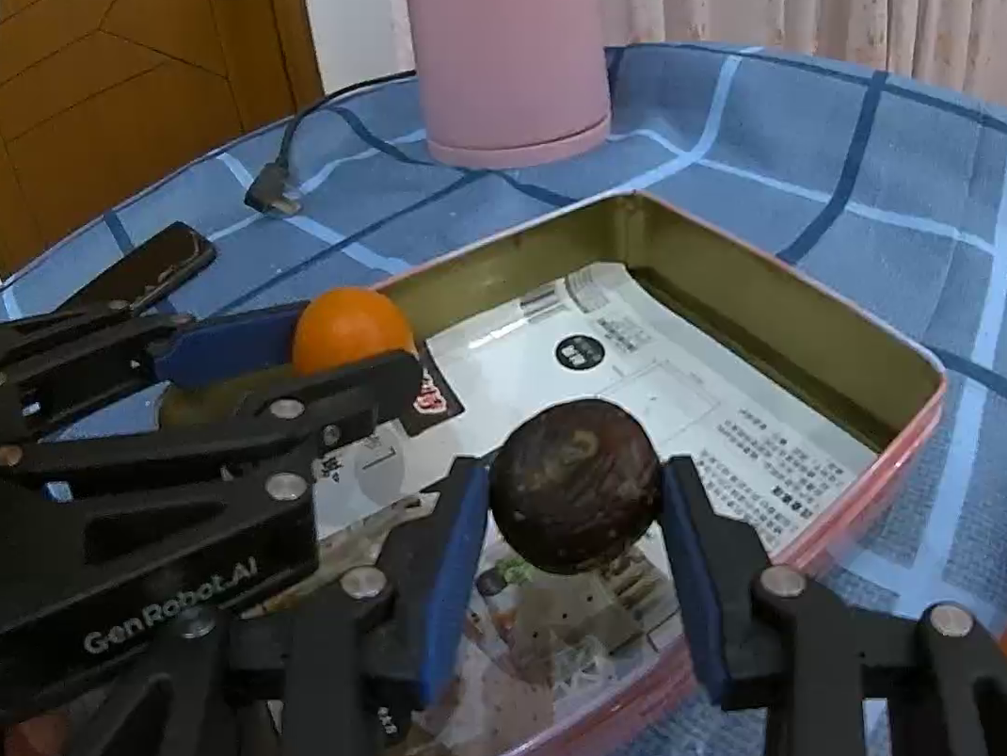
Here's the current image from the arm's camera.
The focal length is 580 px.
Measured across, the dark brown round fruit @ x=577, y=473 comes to 3.6 cm.
